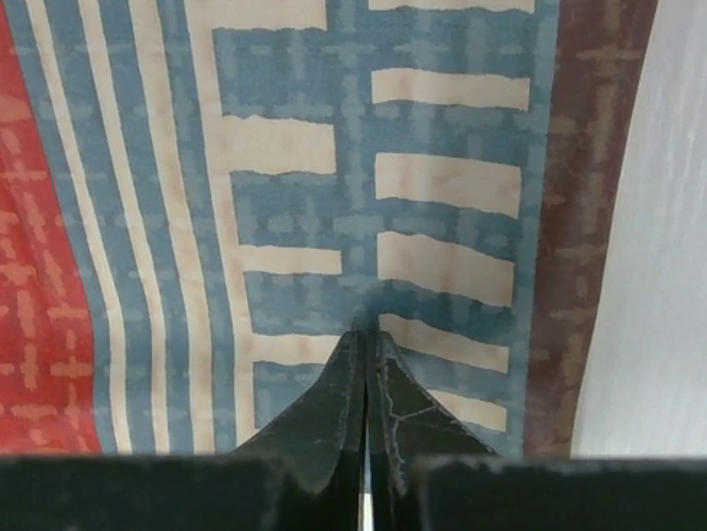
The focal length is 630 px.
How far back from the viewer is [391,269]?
140 mm

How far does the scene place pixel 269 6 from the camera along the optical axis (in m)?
0.122

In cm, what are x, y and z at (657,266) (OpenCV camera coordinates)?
(6.8, 0.0, 13.7)

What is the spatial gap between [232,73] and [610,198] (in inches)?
3.23

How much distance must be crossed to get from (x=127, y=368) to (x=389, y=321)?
0.225 feet

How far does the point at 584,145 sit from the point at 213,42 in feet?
0.252

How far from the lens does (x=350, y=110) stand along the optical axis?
128 mm

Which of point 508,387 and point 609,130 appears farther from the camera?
point 508,387

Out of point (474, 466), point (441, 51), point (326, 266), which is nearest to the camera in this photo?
point (474, 466)

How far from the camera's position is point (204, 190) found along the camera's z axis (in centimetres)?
13.9

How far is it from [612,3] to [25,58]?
0.116 m

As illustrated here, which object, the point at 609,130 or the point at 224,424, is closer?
the point at 609,130

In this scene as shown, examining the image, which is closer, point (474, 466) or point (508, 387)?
point (474, 466)

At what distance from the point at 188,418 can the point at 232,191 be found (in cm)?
6.2

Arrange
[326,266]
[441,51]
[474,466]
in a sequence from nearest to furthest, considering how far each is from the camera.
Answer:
[474,466] → [441,51] → [326,266]

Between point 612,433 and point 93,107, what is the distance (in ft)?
0.477

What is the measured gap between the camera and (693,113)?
0.402ft

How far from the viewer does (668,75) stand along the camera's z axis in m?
0.120

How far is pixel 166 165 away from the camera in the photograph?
0.454 ft

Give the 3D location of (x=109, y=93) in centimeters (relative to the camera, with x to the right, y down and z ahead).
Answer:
(-5.1, -3.6, 13.3)

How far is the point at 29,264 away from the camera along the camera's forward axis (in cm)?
15.3

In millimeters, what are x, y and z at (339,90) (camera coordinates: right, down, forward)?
(-3, -35, 127)

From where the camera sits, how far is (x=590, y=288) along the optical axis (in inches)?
5.36
